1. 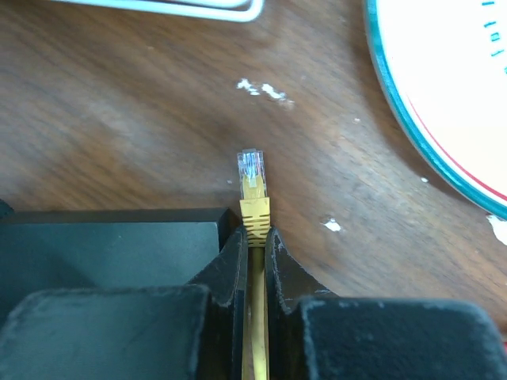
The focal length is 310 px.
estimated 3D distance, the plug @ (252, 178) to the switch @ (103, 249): 7 cm
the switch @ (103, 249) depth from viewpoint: 13 cm
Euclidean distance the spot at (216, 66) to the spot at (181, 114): 3 cm
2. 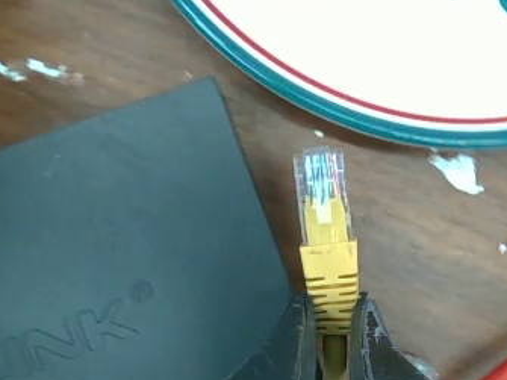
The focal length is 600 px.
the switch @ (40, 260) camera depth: 16 cm
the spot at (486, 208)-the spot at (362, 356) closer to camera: the spot at (362, 356)
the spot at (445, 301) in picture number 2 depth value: 17 cm
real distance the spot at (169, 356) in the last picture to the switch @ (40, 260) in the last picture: 4 cm
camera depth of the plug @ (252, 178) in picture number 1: 13 cm
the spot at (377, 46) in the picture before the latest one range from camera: 11 cm
